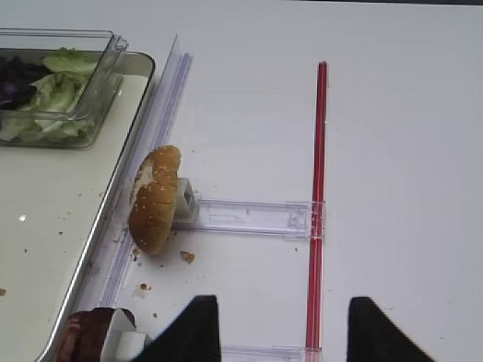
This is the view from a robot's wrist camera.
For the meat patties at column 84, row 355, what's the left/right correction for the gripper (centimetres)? 12.3cm left.
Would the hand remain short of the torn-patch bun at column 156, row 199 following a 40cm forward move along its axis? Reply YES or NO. NO
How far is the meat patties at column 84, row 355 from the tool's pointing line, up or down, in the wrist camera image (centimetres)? Move 11.4cm down.
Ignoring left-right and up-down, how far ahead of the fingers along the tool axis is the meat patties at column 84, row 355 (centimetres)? About 13.0cm along the axis.
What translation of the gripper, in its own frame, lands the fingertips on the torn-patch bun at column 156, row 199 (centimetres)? Go 9.4cm left, 4.3cm down and 21.4cm forward.
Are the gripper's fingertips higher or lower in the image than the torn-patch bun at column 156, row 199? The gripper's fingertips are lower in the image.
